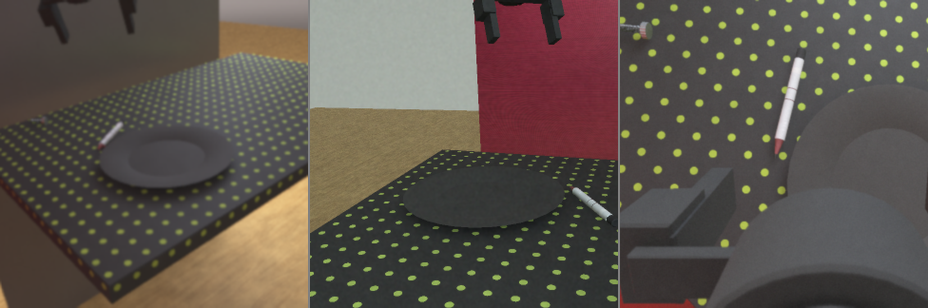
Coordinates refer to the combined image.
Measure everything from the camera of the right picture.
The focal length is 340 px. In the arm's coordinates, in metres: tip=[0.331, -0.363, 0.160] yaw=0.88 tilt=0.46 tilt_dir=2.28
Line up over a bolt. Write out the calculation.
Bolt: pixel (642, 30)
Where the gripper would land: (814, 201)
Gap right in the image ~ -0.200 m
Gap up in the image ~ 0.197 m
Image right, in the arm's axes = (cos(yaw), sin(yaw)) = (cos(0.88), sin(0.88)) = (0.637, 0.771)
Image up, in the arm's axes = (-sin(yaw), cos(yaw)) = (-0.771, 0.637)
Move = gap right * image right + gap up * image up = -0.200 * (0.637, 0.771) + 0.197 * (-0.771, 0.637) = (-0.279, -0.029) m
Goal = tip + move = (0.331, -0.363) + (-0.279, -0.029) = (0.052, -0.392) m
Length of the move = sqrt((-0.279)**2 + (-0.029)**2) = 0.281 m
Lined up already (within 0.02 m)? 0.281 >= 0.02, so no
